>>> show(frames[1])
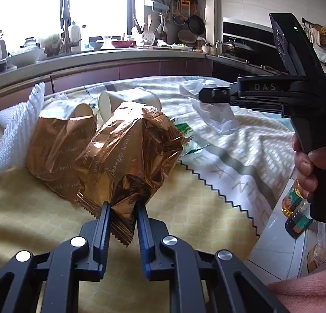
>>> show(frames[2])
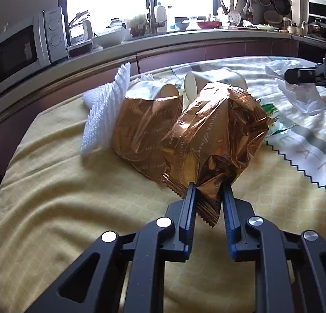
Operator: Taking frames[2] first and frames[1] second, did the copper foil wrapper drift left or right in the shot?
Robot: left
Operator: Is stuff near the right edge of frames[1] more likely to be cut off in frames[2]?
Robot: yes
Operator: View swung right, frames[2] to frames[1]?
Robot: yes
